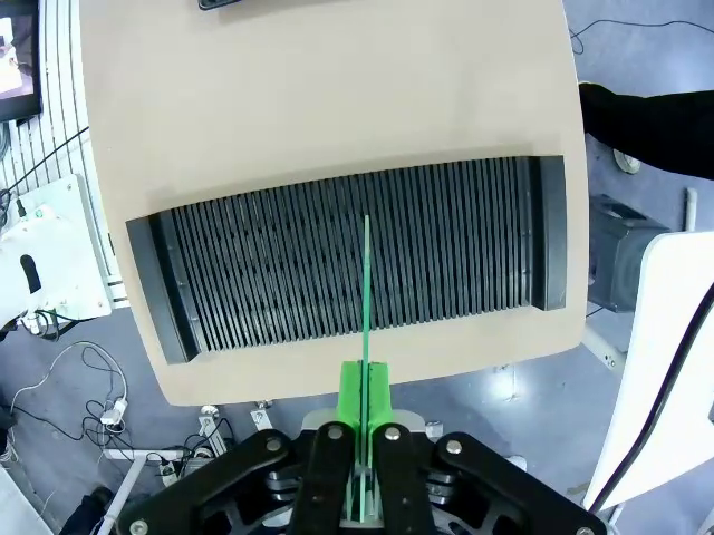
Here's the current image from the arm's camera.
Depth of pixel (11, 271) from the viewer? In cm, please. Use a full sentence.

From where the picture was taken, pixel (11, 271) is about 40.0 centimetres away.

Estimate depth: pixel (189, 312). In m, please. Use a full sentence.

The range from the camera to pixel (189, 312) is 0.442 metres.

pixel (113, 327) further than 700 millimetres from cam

Yes

